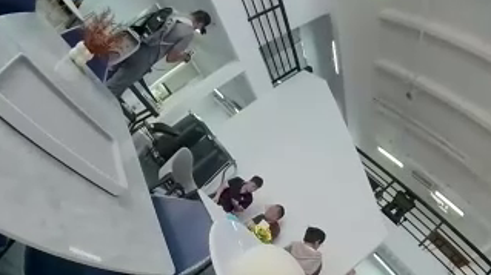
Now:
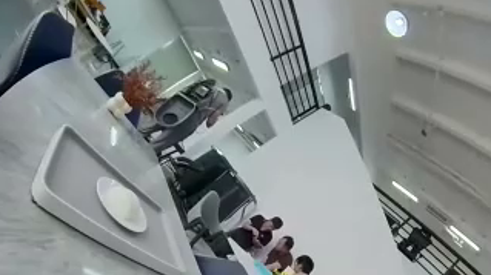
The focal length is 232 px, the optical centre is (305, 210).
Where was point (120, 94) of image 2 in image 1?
[82, 43]
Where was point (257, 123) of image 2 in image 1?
[237, 87]
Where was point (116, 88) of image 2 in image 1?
[78, 38]
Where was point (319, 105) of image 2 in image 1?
[300, 67]
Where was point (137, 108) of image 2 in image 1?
[99, 57]
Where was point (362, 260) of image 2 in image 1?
[343, 219]
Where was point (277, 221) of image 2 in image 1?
[257, 181]
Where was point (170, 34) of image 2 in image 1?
[145, 2]
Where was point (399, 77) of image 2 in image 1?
[383, 39]
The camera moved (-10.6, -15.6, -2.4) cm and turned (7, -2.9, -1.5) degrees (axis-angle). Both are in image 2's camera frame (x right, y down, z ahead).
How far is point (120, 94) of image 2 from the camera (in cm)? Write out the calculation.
In image 1: (82, 43)
Lens distortion: too large to triangulate
Depth ≈ 74.8 cm
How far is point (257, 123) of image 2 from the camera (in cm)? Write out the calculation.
In image 1: (237, 87)
Lens distortion: too large to triangulate
Depth ≈ 490.6 cm
